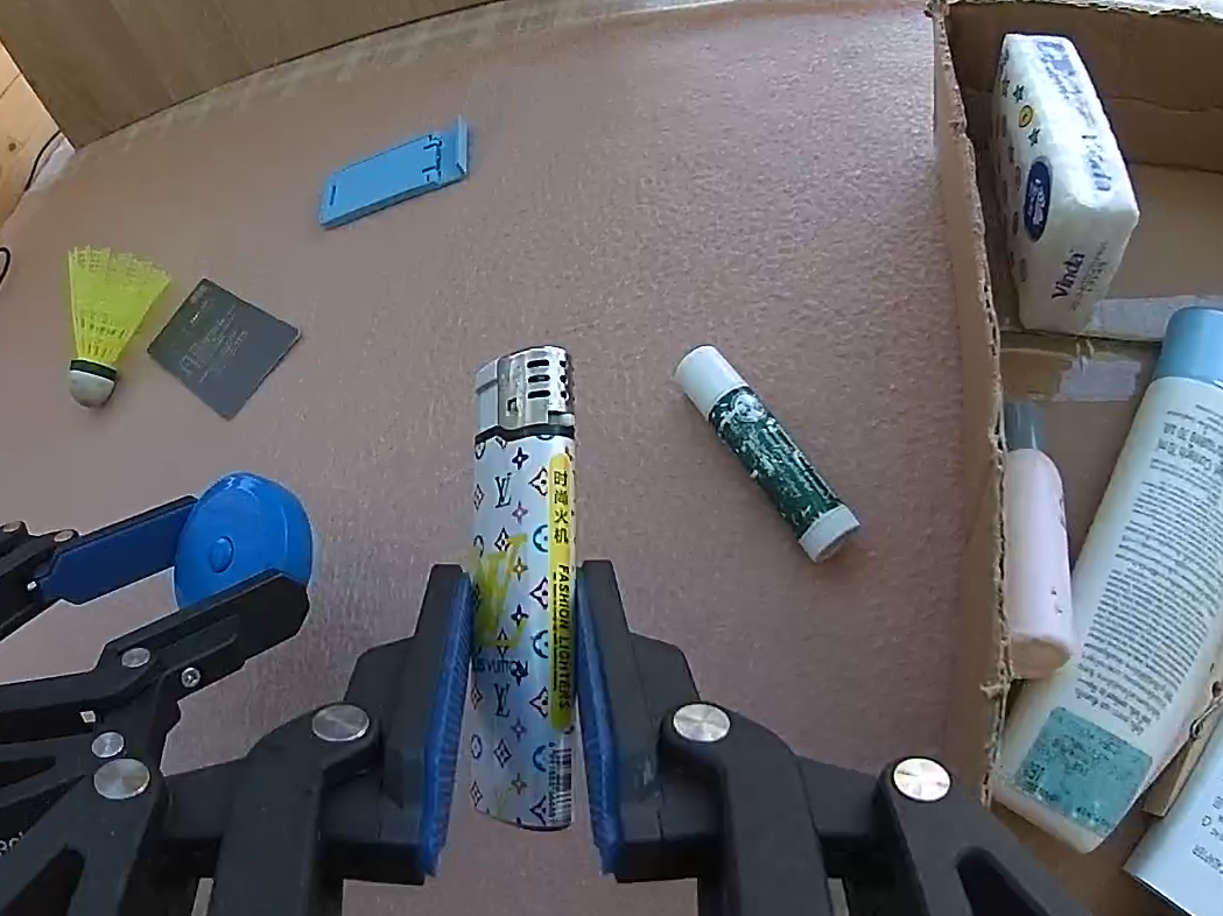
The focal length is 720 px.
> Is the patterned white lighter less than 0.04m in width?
yes
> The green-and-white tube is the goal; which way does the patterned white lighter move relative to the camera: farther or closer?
farther
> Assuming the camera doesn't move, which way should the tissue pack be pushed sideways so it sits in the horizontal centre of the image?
left
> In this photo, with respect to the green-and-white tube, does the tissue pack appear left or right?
right
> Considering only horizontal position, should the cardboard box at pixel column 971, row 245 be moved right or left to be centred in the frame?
left
